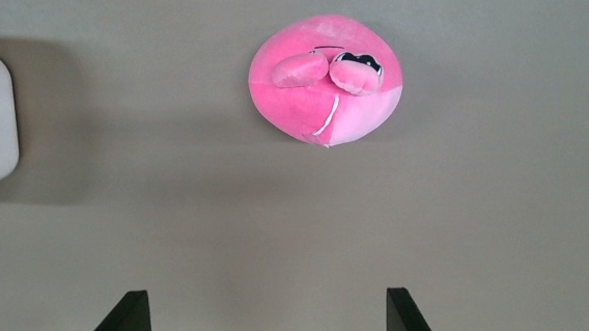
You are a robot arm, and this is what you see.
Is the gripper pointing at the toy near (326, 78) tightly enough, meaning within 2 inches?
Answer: no
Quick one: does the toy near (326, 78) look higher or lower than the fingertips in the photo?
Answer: higher
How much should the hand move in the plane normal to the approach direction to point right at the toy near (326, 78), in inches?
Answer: 1.8 inches to the right, then 4.1 inches up
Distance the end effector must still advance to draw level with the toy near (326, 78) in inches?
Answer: approximately 11.0 inches
